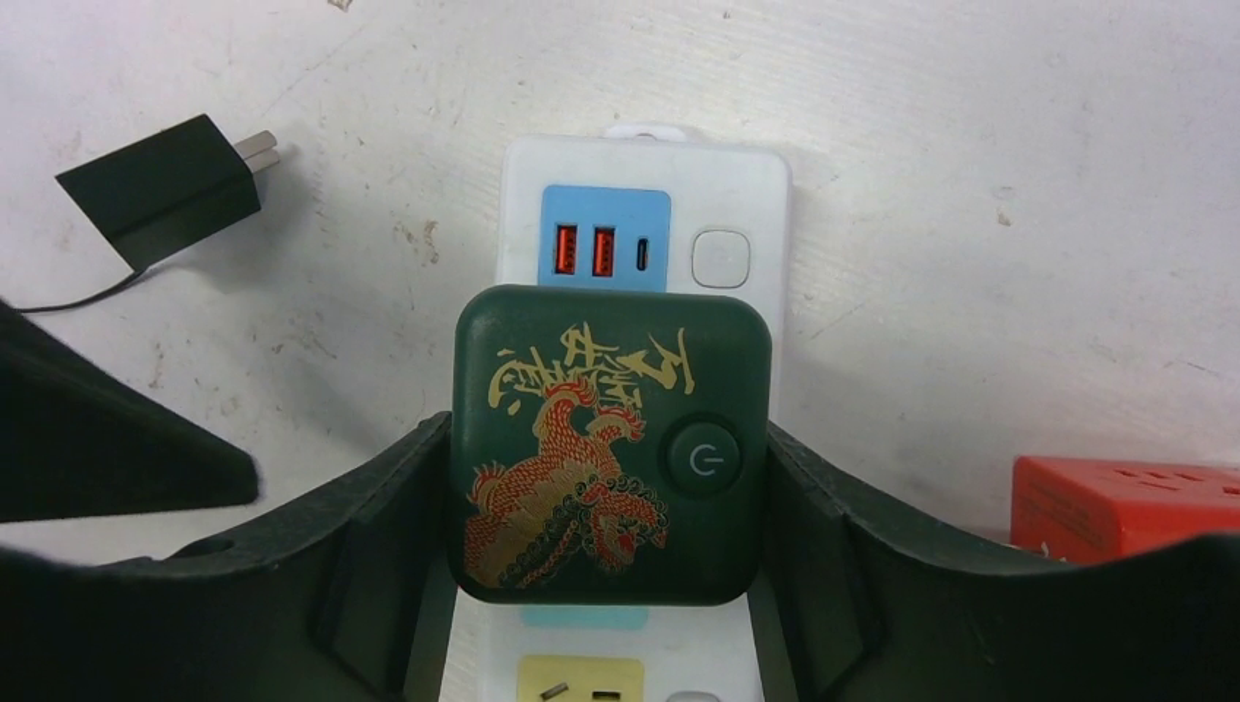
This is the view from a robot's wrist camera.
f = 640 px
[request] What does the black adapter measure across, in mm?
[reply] About 37 mm, judging by the image.
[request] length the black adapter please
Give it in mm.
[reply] 66 mm, roughly.
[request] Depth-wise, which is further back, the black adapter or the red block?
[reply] My answer is the black adapter.
